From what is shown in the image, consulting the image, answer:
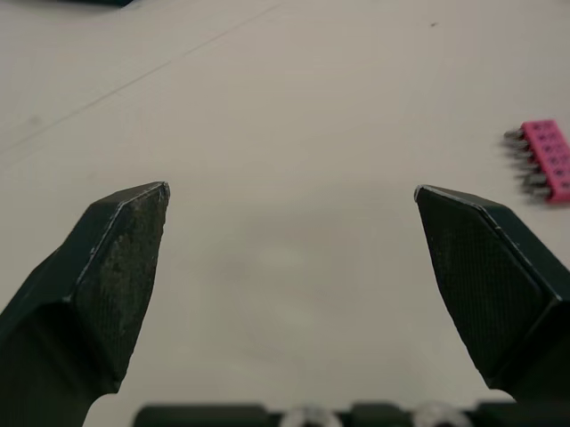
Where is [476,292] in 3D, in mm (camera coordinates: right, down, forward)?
(39, 16, 72)

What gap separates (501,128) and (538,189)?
0.157ft

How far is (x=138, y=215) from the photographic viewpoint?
77 mm

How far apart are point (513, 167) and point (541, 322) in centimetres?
15.5

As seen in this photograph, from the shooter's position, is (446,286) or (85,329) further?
(446,286)

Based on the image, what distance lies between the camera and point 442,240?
3.41 inches

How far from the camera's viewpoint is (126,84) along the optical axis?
0.268 metres

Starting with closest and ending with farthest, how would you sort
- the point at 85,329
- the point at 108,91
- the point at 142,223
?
the point at 85,329 < the point at 142,223 < the point at 108,91

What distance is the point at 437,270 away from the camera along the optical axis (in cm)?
8.9

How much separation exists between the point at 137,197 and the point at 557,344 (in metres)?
0.084

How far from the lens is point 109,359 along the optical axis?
6.4cm

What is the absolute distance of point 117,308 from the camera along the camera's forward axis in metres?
0.067

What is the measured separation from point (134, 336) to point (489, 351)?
2.90 inches

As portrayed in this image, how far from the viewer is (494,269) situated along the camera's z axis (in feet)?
0.217

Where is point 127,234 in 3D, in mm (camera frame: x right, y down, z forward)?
(-32, 4, 71)

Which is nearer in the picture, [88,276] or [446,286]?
[88,276]

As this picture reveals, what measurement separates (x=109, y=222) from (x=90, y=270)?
0.035 feet

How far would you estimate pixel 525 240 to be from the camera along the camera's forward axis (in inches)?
2.50

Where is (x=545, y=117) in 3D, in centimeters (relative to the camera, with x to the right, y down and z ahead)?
(14.8, -5.5, 19.7)

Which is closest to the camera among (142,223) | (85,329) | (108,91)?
(85,329)

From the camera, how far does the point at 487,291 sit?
6.8 centimetres

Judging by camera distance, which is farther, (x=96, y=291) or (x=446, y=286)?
(x=446, y=286)

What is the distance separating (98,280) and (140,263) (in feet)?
0.057
